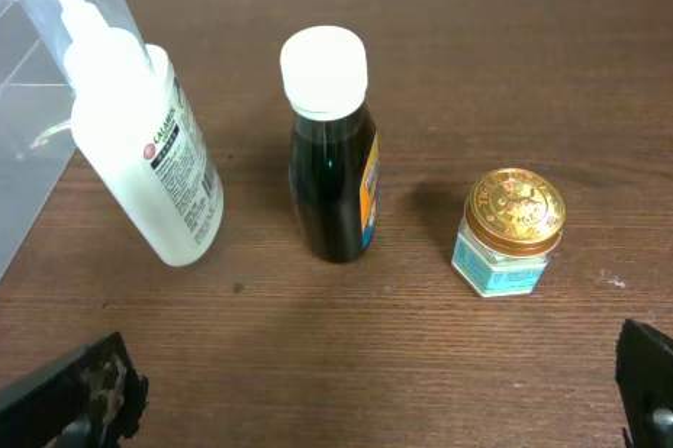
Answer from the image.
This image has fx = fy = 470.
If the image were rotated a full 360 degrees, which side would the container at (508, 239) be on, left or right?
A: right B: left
A
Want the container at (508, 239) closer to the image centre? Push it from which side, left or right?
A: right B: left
A
